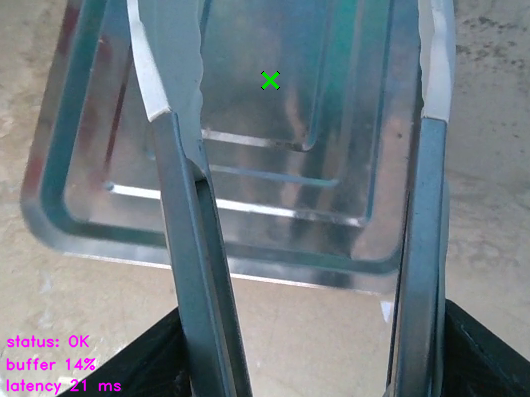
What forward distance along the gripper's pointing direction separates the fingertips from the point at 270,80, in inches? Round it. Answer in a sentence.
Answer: Looking down the gripper's axis, the fingertips are behind the point at 270,80 by 8 inches.
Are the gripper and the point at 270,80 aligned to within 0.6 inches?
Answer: no
